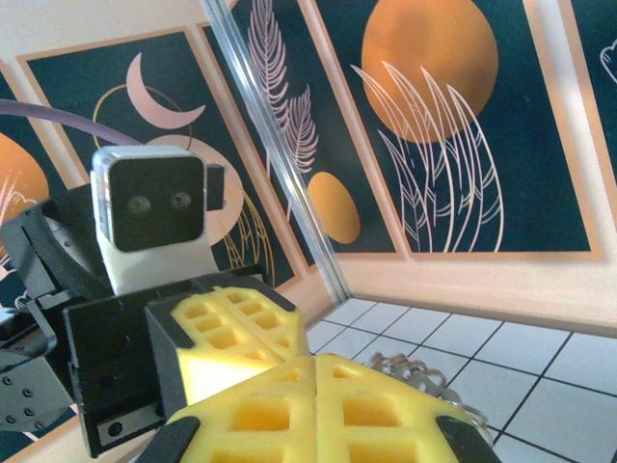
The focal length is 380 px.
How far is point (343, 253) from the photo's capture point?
3.063 ft

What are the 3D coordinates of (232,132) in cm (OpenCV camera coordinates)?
(-17.3, -23.6, 87.3)

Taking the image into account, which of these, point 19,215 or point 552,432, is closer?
point 19,215

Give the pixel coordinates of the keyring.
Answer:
(415, 371)

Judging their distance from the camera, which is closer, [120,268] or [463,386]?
[120,268]

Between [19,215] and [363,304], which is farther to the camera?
[363,304]

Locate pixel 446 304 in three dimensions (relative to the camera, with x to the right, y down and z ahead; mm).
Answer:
(267, 132, 730)

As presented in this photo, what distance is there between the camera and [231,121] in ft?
2.860

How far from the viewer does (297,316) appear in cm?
15.2

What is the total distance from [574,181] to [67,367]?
551mm

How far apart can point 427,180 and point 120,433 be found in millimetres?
581

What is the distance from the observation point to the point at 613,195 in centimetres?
44.1

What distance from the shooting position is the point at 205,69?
2.763 ft

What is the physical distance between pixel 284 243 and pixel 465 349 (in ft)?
1.587

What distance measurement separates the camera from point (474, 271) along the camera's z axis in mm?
647

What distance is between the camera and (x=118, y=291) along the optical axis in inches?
6.99

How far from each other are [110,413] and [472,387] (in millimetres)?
482

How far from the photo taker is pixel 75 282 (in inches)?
8.52
